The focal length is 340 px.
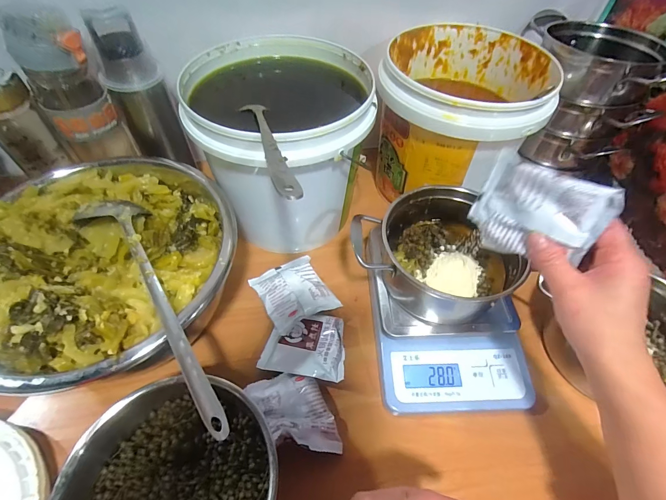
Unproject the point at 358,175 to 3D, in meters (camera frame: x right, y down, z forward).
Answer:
(0.043, -0.124, 0.563)

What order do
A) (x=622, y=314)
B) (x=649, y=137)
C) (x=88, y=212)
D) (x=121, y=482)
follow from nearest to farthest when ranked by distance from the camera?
1. (x=622, y=314)
2. (x=121, y=482)
3. (x=88, y=212)
4. (x=649, y=137)

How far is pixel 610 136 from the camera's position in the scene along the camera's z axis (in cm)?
46.5

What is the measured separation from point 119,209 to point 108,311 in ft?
0.349

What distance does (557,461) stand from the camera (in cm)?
33.4

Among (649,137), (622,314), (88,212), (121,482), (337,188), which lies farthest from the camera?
(649,137)

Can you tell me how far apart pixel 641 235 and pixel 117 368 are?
2.150ft

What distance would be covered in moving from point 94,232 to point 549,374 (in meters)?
0.518

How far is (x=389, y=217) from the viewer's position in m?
0.371

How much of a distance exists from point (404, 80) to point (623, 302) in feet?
0.960

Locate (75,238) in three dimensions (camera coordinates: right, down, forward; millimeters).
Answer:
(-266, -12, 347)

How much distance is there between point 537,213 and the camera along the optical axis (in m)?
0.267

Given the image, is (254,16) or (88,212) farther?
(254,16)

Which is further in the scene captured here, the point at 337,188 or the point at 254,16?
the point at 254,16

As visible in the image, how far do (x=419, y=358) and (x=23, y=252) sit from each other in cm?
39.2

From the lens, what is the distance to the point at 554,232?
0.865 ft

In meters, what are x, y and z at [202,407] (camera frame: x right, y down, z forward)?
(-0.097, 0.118, 0.250)

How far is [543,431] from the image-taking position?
0.352 metres

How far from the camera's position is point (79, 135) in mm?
423

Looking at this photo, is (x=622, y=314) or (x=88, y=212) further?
(x=88, y=212)

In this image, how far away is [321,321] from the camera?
1.285 ft

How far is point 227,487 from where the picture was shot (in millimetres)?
280

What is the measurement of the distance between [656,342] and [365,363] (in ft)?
1.028
